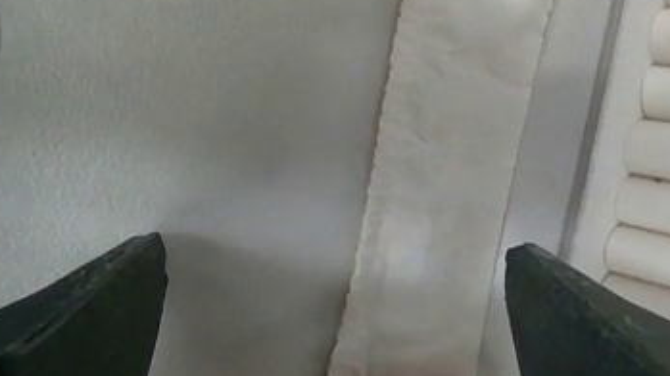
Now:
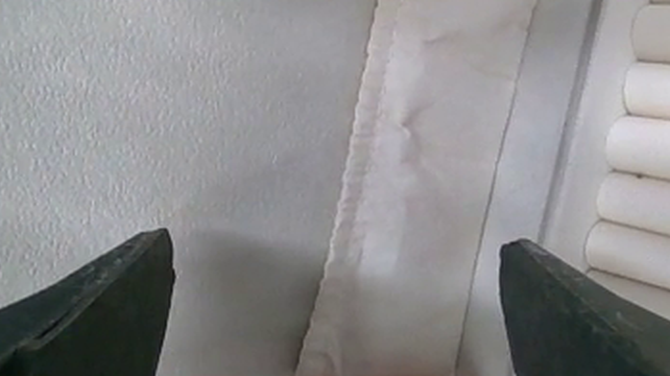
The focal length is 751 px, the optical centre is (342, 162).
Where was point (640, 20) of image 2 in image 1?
[657, 23]
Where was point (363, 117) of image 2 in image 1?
[387, 129]
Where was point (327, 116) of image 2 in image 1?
[350, 128]
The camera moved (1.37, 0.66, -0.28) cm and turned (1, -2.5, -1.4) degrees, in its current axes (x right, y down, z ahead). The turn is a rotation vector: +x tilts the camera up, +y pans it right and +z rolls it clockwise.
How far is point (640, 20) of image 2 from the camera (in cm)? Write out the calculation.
Match in image 1: (657, 23)
Lens distortion: small
With the camera's turn undone = (657, 23) rotated by (-1, 2.5, 1.4) degrees = (698, 42)
Parallax in x = 698 - 640 = 58 px
Pixels from centre = 698 - 342 = 356 px
Depth = (focal length × move right - pixels from centre × move ahead) / parallax = (751 × 1.37 - 356 × (-0.28)) / 58 = (1028.87 - (-99.68)) / 58 = 1128.55 / 58 = 19.5 cm
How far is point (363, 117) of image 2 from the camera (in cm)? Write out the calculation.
Match in image 1: (387, 129)
Lens distortion: small
With the camera's turn undone = (387, 129) rotated by (-1, 2.5, 1.4) degrees = (421, 144)
Parallax in x = 421 - 363 = 58 px
Pixels from centre = 421 - 342 = 79 px
Depth = (focal length × move right - pixels from centre × move ahead) / parallax = (751 × 1.37 - 79 × (-0.28)) / 58 = (1028.87 - (-22.12)) / 58 = 1050.99 / 58 = 18.1 cm
